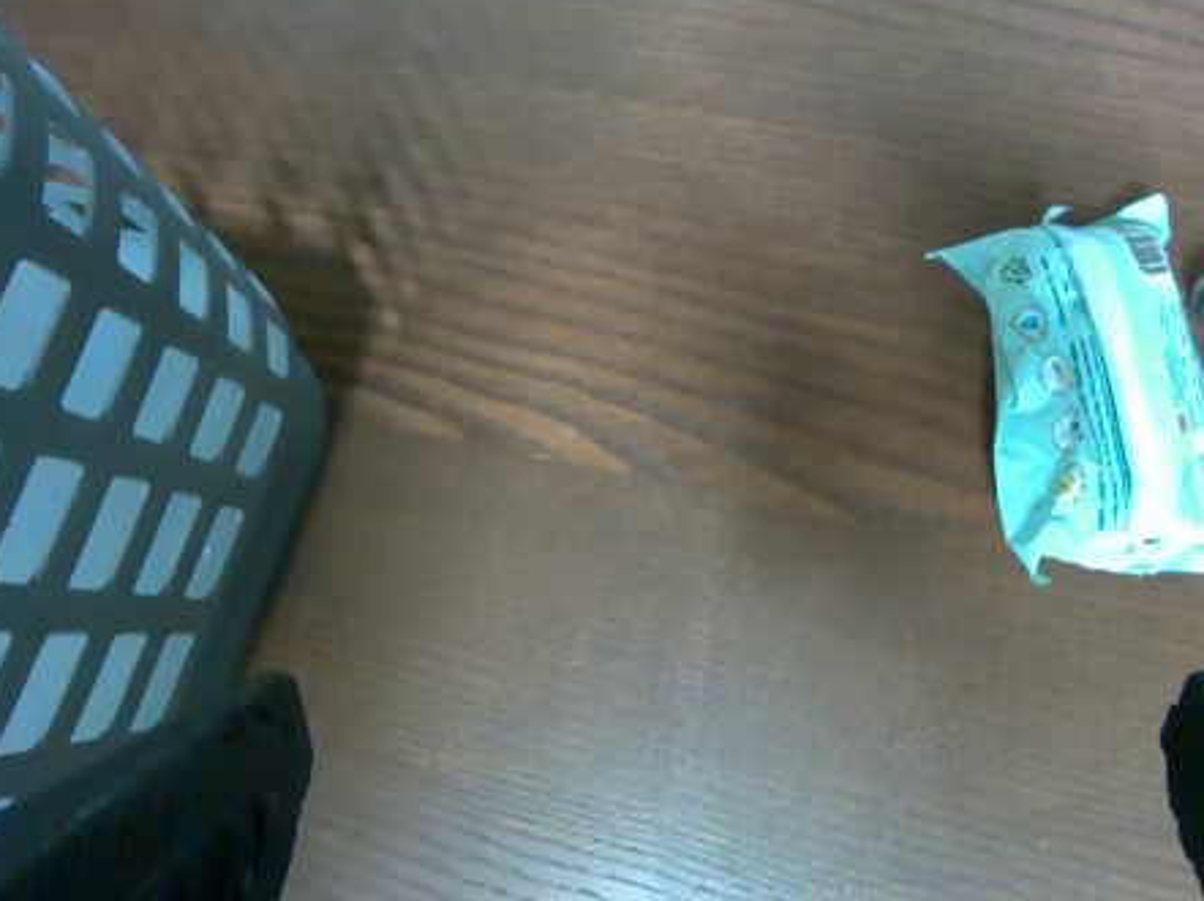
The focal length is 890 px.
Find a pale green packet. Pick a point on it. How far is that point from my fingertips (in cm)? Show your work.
Where the fingertips would meet: at (723, 726), depth ≈ 9.5 cm
Pale green packet: at (1120, 502), depth ≈ 24.7 cm
Ahead = object depth - fingertip depth = 24.7 - 9.5 = 15.2 cm
Right of the fingertips ≈ 11.0 cm
Down from the fingertips ≈ -0.9 cm
Total distance = √(ahead² + right² + down²) = √(15.2² + 11.0² + (-0.9)²) = 18.8 cm
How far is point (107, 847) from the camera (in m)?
0.070
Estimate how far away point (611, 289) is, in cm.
32.0
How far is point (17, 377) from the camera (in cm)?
16.6
